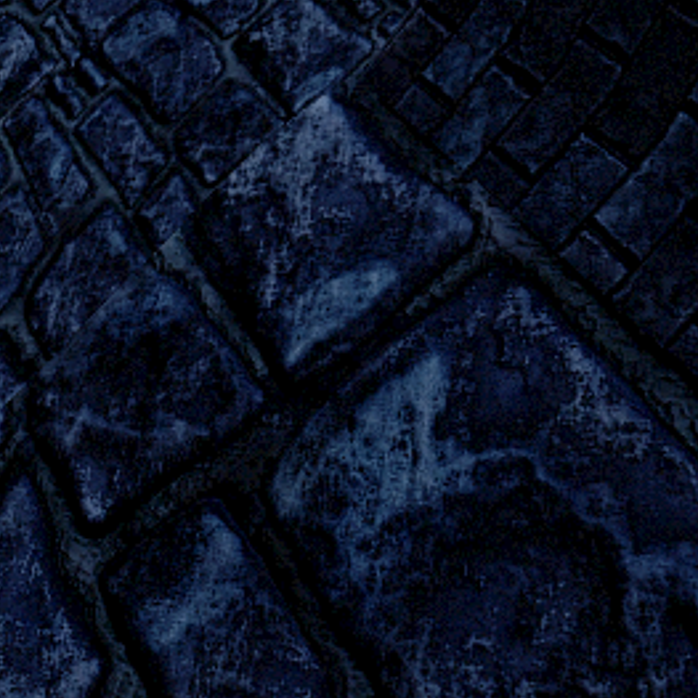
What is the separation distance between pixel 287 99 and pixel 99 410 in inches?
113

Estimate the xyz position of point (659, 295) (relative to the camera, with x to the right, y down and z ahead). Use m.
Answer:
(0.65, -0.12, 1.71)

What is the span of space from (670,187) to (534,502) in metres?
0.73

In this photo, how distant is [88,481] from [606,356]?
1.40 metres

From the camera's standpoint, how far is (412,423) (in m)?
1.93

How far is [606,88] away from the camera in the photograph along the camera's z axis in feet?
6.11

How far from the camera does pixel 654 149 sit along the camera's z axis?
1.77m

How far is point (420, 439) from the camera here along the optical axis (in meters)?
1.91

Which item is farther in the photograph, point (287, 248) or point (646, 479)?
point (287, 248)

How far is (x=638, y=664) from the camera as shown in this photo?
1.55 m

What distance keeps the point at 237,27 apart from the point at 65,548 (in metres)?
3.81

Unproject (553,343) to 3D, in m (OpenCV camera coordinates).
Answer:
(0.45, -0.02, 1.81)

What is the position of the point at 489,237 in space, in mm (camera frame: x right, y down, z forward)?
(338, -271, 1968)

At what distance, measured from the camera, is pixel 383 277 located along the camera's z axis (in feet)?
6.86

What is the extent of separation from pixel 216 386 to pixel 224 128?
3.09 meters

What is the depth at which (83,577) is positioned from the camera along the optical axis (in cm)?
228

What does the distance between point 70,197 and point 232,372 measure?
3.68 meters

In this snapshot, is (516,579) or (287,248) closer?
(516,579)

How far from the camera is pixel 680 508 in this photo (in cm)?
158

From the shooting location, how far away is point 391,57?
2284 millimetres
